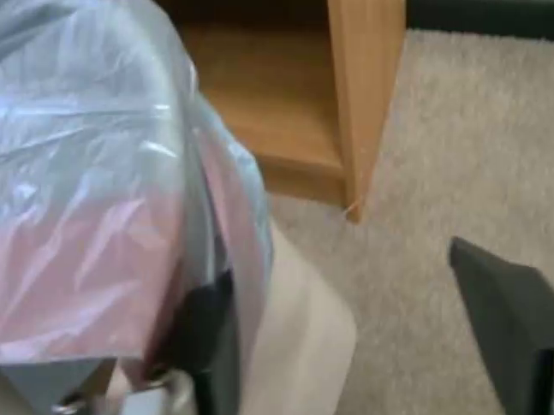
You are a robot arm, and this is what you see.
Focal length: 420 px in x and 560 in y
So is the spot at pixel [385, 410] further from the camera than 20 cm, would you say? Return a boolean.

true

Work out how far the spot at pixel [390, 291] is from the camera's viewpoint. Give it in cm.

44.5 cm

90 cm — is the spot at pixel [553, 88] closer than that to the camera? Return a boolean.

true

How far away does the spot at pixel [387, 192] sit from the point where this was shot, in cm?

50.6 cm

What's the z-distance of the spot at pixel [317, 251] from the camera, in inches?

19.3 in

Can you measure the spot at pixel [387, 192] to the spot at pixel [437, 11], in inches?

10.1 in

